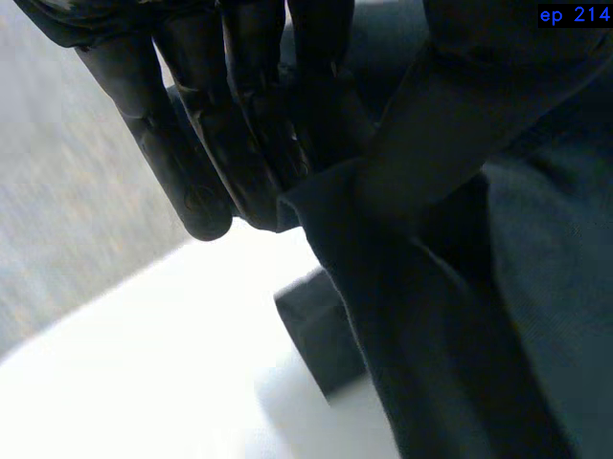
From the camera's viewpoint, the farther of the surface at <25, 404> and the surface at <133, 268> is the surface at <133, 268>.
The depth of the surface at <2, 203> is 54.8 cm.
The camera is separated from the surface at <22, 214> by 56.3 cm.
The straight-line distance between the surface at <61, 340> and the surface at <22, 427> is 16.8 cm.
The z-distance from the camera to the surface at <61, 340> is 55.9 cm.
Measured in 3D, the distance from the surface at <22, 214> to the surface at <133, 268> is 18.1 cm.
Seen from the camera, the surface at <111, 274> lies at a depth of 64.3 cm.
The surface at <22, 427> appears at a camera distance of 40.9 cm.
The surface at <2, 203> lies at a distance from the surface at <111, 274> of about 18.6 cm.
